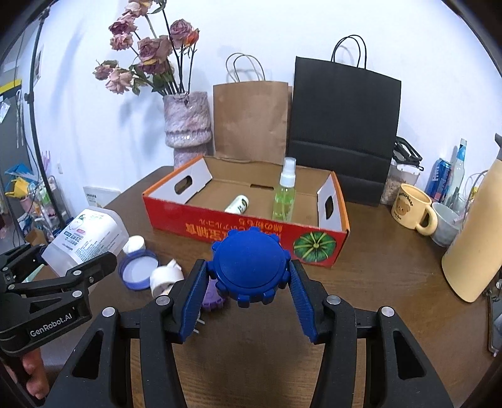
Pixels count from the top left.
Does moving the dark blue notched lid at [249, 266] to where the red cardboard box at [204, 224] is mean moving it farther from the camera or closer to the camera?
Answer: farther
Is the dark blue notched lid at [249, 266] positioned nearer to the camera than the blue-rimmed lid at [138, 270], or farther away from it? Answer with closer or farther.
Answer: closer
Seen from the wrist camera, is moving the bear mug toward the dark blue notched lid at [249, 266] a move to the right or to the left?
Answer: left
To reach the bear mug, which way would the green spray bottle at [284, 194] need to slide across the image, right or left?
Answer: right
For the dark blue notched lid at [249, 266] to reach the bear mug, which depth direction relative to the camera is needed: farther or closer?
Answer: farther
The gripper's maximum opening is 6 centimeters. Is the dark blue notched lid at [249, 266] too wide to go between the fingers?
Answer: no
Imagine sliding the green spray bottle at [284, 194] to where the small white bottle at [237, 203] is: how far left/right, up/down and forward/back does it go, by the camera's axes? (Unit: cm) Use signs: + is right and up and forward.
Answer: (-7.3, -1.1, 6.8)
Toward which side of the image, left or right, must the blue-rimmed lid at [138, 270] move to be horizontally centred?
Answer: right
